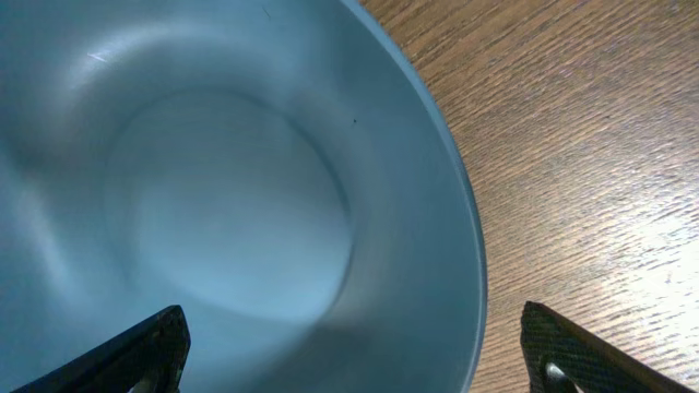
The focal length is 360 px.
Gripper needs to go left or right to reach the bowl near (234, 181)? Left!
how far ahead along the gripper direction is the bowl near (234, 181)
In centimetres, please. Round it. The bowl near (234, 181) is 6 centimetres ahead.
